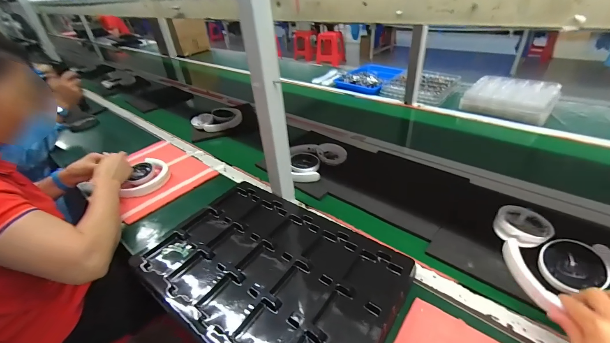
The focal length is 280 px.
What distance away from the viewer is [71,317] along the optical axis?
0.65m

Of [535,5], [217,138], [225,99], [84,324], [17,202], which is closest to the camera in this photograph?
[535,5]

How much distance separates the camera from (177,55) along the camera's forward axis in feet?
7.26

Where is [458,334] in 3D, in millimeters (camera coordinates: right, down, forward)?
(229, 244, 417)

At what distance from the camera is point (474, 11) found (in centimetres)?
29.8

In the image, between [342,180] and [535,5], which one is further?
[342,180]

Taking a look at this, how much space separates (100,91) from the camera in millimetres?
1597

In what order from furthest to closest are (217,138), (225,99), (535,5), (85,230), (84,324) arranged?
1. (225,99)
2. (217,138)
3. (84,324)
4. (85,230)
5. (535,5)

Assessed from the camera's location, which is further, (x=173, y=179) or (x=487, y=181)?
(x=173, y=179)

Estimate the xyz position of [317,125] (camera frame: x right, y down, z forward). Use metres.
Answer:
(0.050, -0.178, 1.071)

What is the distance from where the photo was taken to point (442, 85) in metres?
1.17

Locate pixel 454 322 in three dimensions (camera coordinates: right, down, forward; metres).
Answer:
(0.232, 0.234, 0.432)

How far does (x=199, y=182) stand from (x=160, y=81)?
1217mm

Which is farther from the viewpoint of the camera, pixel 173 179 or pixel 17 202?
pixel 173 179

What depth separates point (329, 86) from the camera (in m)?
1.36

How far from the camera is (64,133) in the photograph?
1.08 metres

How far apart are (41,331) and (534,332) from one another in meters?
0.98

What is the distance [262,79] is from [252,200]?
0.30 metres

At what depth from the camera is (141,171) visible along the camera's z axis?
795 mm

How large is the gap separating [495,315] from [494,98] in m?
0.80

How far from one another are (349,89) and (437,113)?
0.41 m

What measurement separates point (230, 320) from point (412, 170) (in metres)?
0.60

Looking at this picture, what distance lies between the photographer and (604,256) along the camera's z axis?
422mm
